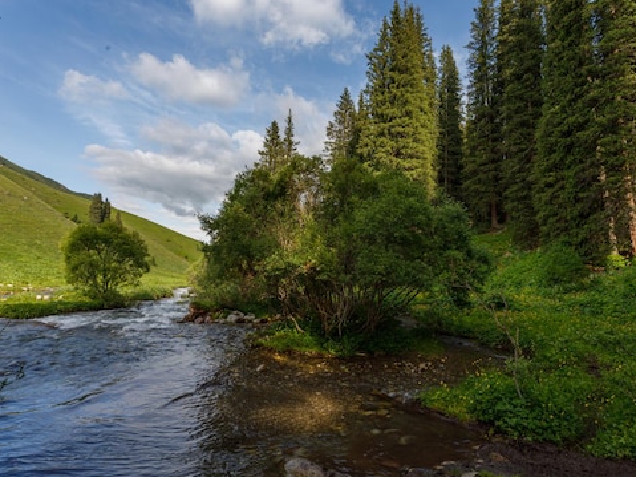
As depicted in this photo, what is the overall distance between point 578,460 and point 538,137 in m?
28.4

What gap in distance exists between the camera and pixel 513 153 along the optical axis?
126 feet

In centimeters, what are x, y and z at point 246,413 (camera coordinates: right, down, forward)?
(-185, 452, 1029)

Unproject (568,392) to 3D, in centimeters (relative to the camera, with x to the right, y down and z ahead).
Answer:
(613, 374, 962)

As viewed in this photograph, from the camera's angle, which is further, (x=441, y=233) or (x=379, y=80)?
(x=379, y=80)

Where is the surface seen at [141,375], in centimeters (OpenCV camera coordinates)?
(-641, 494, 1442)

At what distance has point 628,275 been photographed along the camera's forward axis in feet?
68.8

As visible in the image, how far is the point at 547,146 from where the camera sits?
2942 cm

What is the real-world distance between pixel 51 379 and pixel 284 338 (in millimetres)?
8634

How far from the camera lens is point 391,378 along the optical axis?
13.0m

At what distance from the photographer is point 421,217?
44.9ft

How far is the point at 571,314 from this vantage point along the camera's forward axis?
18.1 meters

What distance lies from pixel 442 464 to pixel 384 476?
122 cm

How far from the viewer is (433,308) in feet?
62.3

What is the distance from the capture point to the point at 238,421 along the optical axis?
32.0 ft

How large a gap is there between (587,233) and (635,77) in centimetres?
966

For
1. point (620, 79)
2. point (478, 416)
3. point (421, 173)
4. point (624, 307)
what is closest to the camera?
point (478, 416)

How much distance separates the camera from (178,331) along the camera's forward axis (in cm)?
2419

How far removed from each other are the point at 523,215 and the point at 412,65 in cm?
1976

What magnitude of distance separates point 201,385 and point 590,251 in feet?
82.8

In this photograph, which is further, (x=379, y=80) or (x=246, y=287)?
(x=379, y=80)

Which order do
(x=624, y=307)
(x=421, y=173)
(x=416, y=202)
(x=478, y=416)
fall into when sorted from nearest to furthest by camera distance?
(x=478, y=416) < (x=416, y=202) < (x=624, y=307) < (x=421, y=173)

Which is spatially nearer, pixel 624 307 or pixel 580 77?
pixel 624 307
